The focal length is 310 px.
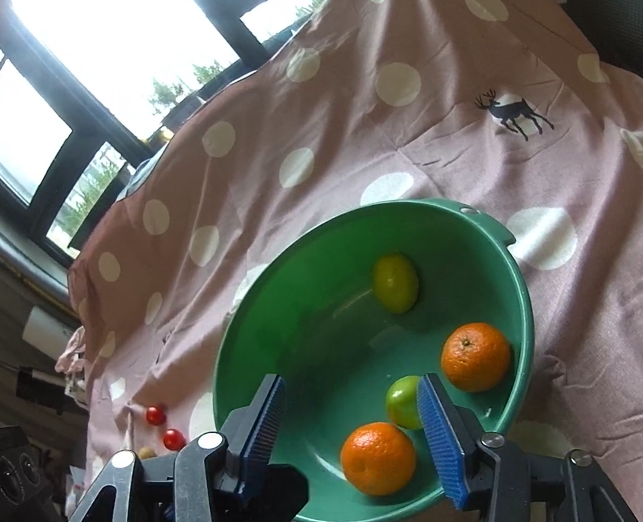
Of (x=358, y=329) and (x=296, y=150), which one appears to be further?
(x=296, y=150)

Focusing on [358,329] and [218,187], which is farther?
[218,187]

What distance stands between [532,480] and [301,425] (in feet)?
0.657

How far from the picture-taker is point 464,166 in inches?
12.34

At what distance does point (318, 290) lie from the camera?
265 millimetres

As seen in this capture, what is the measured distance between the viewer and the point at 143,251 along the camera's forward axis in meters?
0.590

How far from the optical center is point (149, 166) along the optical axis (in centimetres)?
60.2

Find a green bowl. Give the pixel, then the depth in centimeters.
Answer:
[233,327], 23.2 centimeters

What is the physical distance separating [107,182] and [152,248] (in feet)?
2.880

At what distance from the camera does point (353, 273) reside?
25.9cm

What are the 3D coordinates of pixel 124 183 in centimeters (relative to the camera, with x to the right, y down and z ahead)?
(-85.5, -35.9, 114.5)

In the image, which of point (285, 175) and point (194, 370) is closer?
point (194, 370)

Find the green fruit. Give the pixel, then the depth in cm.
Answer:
(402, 401), 15.9 cm

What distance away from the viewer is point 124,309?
0.615 meters

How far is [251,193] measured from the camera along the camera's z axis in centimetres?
49.3

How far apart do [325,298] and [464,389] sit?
14.3 centimetres

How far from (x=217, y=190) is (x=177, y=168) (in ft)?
0.371

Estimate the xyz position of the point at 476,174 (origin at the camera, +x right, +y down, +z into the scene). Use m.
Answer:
(0.160, -0.096, 0.295)

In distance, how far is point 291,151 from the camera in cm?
48.1
